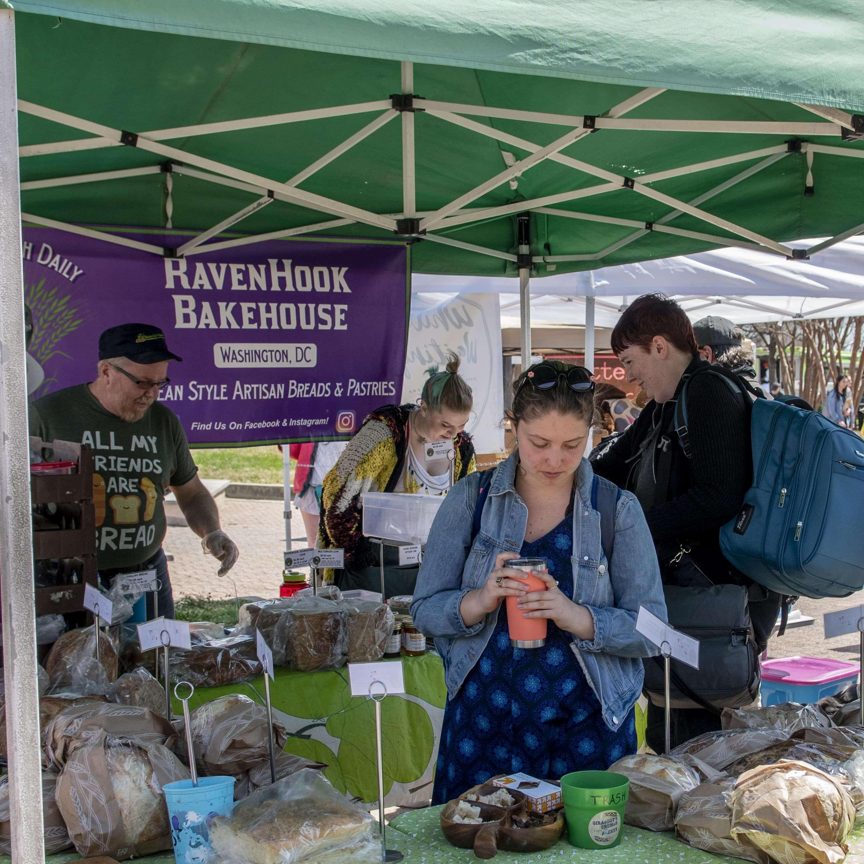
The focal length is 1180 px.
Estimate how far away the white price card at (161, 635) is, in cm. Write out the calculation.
Opposite edges: (137, 633), (190, 631)
Real size ≈ 11.4 cm
Apparent size = √((190 - 137)² + (633 - 631)²) = 53 px
Depth = focal length · real size / apparent size = 1180 · 11.4 / 53 = 253.8 cm
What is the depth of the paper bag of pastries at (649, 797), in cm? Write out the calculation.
Opposite edges: (610, 770), (696, 770)
Real size ≈ 18.1 cm
Apparent size = 696 - 610 = 86 px
Depth = focal length · real size / apparent size = 1180 · 18.1 / 86 = 248.3 cm
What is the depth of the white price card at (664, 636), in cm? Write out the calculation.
Opposite edges: (636, 620), (699, 660)
Real size ≈ 16.2 cm
Apparent size = √((699 - 636)² + (660 - 620)²) = 75 px
Depth = focal length · real size / apparent size = 1180 · 16.2 / 75 = 254.9 cm
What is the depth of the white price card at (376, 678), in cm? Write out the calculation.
Opposite edges: (349, 681), (403, 676)
Real size ≈ 9.9 cm
Apparent size = √((403 - 349)² + (681 - 676)²) = 54 px
Depth = focal length · real size / apparent size = 1180 · 9.9 / 54 = 216.3 cm
